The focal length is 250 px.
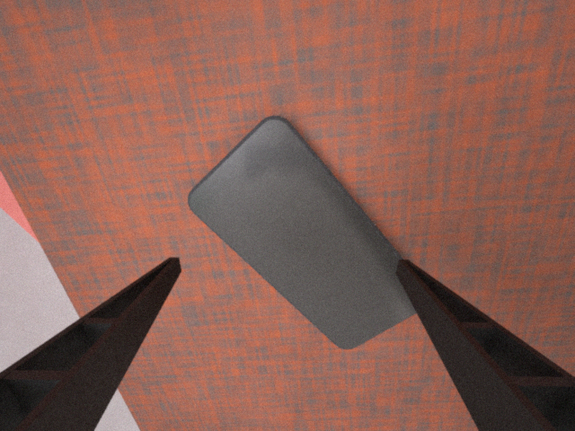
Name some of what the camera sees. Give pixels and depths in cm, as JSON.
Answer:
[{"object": "phone", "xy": [304, 233], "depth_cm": 15.0}]

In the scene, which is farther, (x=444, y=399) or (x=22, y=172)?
(x=444, y=399)

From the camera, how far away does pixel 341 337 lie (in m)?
0.178

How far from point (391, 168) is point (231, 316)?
0.148 metres

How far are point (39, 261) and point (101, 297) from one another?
1.442 ft

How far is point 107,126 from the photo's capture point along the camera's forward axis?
0.456 ft

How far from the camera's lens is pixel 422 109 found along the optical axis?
130mm

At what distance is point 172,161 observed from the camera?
145 millimetres

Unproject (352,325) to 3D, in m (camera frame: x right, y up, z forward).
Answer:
(0.045, -0.075, 0.174)

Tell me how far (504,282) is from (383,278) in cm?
8.2

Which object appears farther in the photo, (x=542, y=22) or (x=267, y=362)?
(x=267, y=362)

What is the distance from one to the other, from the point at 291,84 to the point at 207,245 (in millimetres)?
107

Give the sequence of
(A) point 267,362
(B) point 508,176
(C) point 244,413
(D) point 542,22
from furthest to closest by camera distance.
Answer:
(C) point 244,413
(A) point 267,362
(B) point 508,176
(D) point 542,22

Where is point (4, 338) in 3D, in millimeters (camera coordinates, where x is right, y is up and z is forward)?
(-430, -186, 386)

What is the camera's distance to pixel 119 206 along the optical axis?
0.514 feet

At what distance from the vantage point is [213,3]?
0.383ft

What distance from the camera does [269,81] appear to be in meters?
0.128

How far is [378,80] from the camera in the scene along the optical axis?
12.6cm
